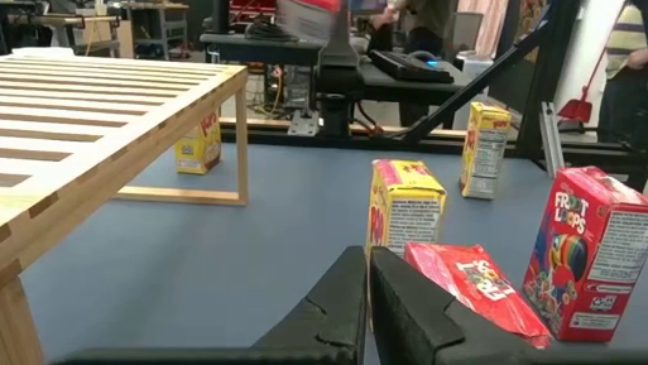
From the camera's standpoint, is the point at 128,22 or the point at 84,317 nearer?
the point at 84,317

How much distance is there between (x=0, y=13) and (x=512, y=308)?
16.044 feet

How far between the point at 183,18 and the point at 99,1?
2.878 ft

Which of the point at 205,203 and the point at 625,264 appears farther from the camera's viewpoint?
the point at 205,203

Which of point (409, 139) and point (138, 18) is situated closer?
point (409, 139)

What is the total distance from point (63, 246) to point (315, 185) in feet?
1.025

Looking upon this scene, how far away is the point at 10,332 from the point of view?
0.127 metres

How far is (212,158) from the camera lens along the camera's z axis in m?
0.628

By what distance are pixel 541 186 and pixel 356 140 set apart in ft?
1.035

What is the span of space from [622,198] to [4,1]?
4821 mm

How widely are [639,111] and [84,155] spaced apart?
934 millimetres

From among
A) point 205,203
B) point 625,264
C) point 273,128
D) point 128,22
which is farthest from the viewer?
point 128,22

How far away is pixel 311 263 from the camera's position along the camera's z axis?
1.339ft

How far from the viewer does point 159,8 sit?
4.691m

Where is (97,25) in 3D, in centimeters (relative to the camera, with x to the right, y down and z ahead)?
(-249.9, -173.0, 456.7)

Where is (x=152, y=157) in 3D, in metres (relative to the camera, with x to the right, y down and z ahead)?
(-0.095, -0.014, 0.228)

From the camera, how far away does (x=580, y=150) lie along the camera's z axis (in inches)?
29.95

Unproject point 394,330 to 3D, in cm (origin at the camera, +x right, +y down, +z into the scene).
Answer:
(1.4, 2.8, 7.7)

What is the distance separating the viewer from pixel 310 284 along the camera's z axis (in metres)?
0.377

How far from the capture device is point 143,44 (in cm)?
492.7

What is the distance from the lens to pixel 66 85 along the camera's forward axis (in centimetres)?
31.2

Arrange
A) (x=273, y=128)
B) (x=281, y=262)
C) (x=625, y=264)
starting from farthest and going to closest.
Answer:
(x=273, y=128), (x=281, y=262), (x=625, y=264)

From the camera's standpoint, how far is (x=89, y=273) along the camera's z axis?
377mm
